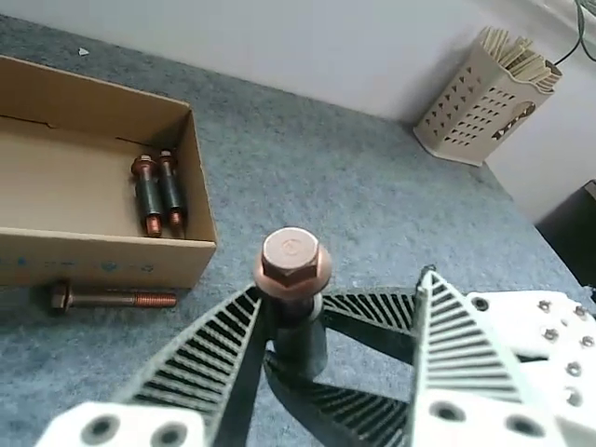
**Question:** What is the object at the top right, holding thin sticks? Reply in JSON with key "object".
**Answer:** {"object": "perforated beige holder"}

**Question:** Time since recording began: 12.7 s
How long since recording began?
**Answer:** It has been 12.7 s since recording began.

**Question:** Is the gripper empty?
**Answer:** No, it isn't.

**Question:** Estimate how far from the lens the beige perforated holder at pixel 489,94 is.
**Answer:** around 68.6cm

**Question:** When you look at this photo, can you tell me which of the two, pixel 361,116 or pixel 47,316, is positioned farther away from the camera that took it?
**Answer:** pixel 361,116

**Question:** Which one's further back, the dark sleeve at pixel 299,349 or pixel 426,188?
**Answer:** pixel 426,188

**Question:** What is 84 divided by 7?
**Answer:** It's 12.

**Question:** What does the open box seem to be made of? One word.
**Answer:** Cardboard

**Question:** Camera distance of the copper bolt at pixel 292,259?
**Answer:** around 10.7cm

